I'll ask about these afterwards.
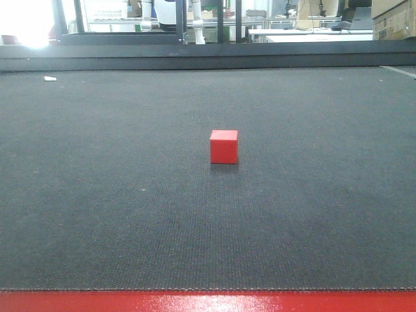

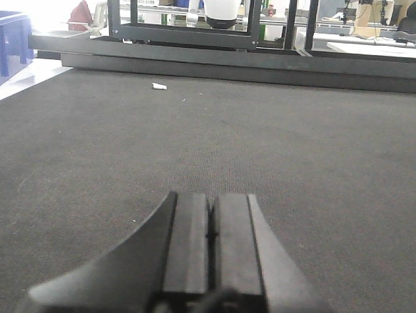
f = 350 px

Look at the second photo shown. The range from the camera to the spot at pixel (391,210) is 41.1 cm.
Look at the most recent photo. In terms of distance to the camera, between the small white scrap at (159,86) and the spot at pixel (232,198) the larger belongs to the small white scrap at (159,86).
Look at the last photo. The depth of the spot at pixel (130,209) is 37.0 cm.
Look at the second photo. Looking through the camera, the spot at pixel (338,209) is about 40.6 cm away.
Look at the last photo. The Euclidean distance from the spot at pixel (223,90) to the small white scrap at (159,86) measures 15.1 cm.
